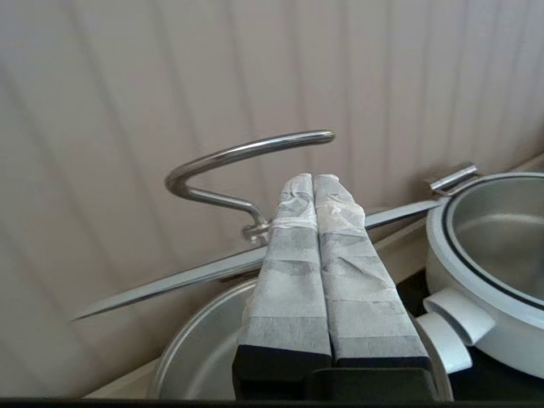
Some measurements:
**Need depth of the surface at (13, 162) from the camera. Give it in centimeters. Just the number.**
38.1

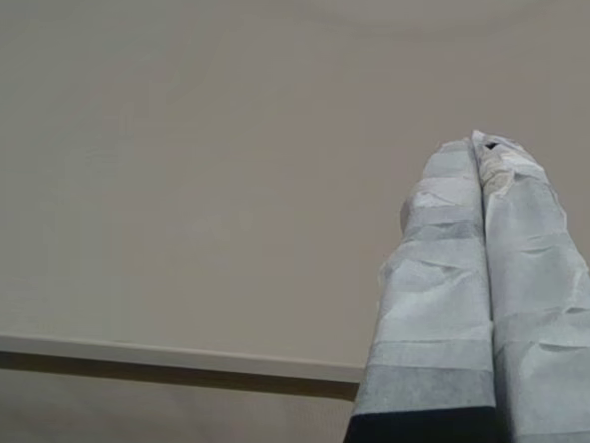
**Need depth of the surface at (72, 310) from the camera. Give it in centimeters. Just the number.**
25.4

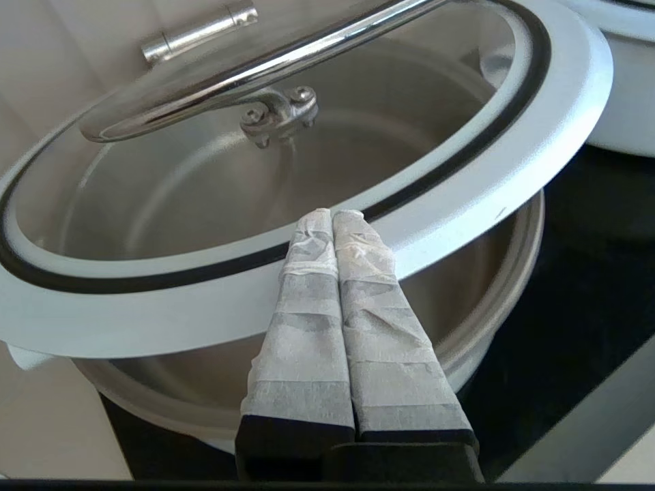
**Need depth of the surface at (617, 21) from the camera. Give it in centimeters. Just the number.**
31.6

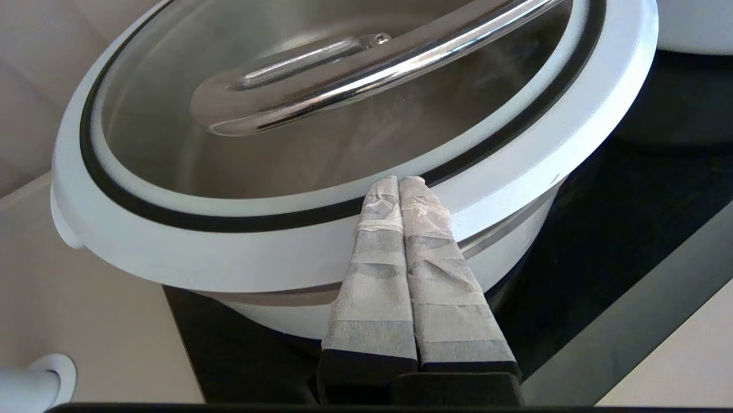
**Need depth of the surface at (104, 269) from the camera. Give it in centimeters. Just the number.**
32.0

